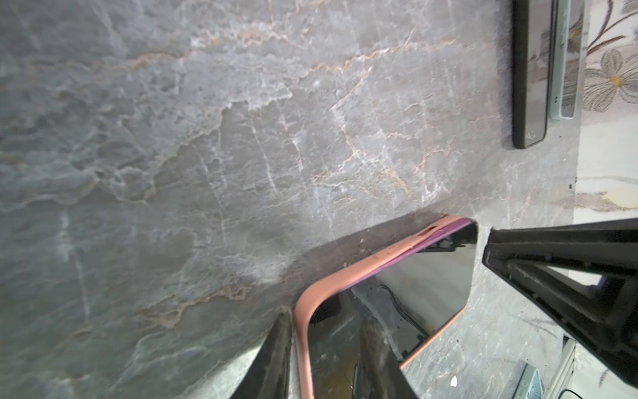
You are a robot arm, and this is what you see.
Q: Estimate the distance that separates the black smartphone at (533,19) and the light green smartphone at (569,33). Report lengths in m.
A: About 0.130 m.
